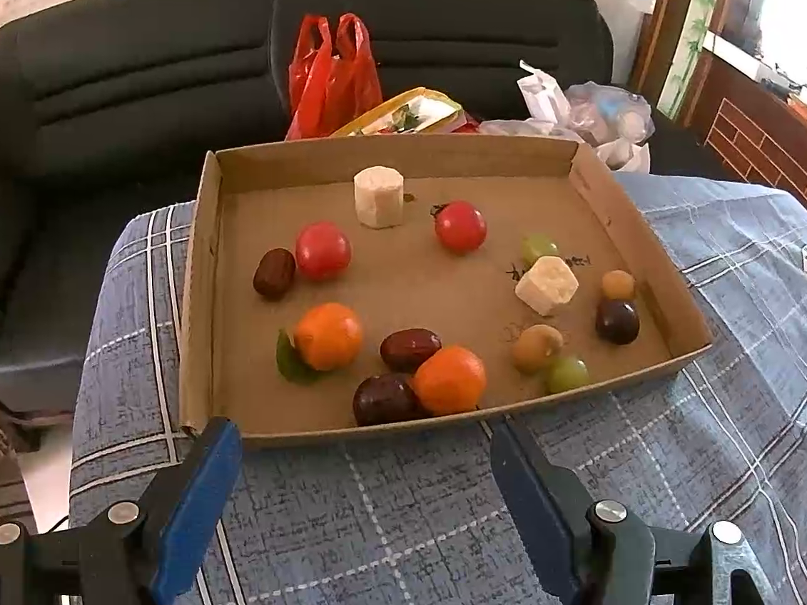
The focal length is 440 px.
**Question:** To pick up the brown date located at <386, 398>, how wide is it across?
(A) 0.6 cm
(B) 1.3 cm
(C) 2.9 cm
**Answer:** C

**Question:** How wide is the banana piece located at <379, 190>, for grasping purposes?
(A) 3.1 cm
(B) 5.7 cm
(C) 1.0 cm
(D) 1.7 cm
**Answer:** A

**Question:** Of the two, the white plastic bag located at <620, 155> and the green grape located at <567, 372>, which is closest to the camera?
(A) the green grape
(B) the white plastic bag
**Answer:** A

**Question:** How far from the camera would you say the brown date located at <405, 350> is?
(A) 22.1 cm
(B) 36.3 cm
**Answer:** A

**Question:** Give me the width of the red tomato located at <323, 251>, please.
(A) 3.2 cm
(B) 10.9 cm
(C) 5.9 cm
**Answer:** A

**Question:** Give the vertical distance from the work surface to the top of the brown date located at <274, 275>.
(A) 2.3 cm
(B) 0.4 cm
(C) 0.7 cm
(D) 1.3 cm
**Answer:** A

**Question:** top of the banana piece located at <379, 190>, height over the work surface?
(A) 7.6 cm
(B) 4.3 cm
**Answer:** B

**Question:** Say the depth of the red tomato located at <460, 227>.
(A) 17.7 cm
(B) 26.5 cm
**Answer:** B

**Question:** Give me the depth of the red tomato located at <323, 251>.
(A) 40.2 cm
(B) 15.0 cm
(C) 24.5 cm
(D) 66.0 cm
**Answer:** C

